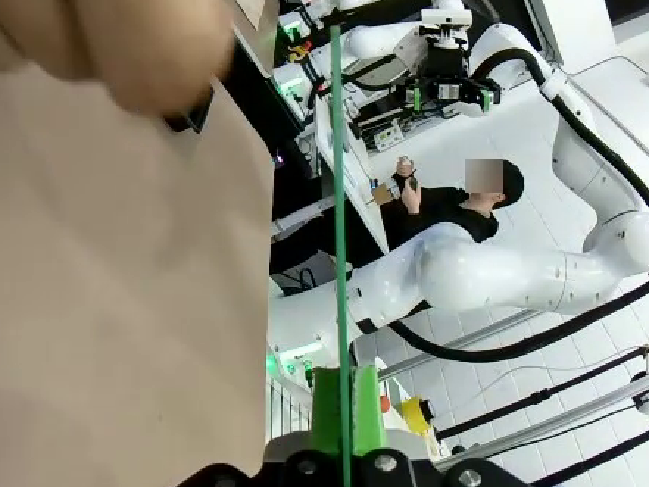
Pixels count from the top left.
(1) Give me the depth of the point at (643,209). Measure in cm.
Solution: 77.7 centimetres
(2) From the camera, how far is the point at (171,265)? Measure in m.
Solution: 0.495 metres
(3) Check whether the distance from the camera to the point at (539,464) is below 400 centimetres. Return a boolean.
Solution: true
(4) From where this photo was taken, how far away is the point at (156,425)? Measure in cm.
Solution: 37.6 centimetres
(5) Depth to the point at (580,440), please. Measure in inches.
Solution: 83.5 inches
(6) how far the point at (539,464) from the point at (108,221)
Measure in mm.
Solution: 2313 millimetres
